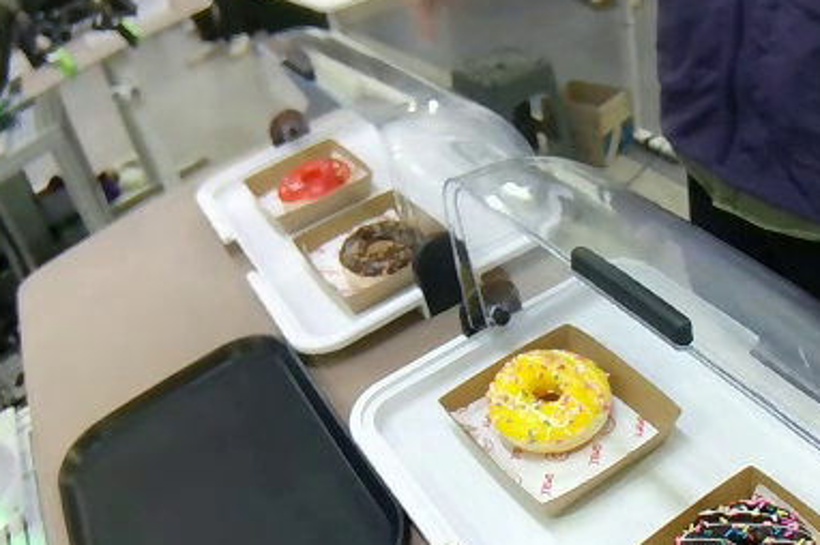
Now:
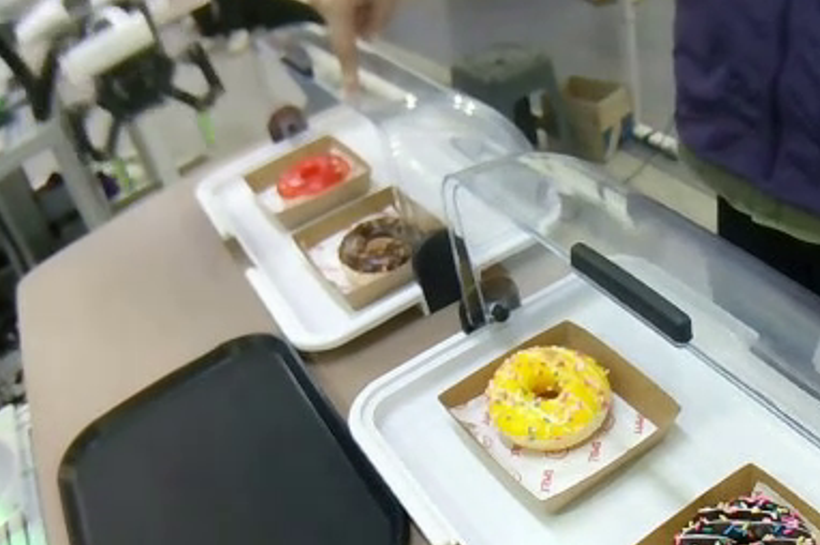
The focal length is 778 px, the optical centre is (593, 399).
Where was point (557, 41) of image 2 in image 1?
[557, 46]
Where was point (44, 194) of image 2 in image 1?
[44, 197]
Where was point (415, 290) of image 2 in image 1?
[416, 293]
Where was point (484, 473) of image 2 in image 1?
[484, 475]
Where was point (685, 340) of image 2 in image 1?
[686, 342]
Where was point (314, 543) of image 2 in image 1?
out of view
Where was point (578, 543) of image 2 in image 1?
out of view
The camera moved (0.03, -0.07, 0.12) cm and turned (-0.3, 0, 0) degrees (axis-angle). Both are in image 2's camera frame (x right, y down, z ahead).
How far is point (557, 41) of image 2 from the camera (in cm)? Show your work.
Match in image 1: (557, 46)
Lens distortion: too large to triangulate
Estimated depth ≈ 253.8 cm
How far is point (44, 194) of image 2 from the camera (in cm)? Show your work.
Match in image 1: (44, 197)
Lens distortion: too large to triangulate
Estimated depth ≈ 212.0 cm
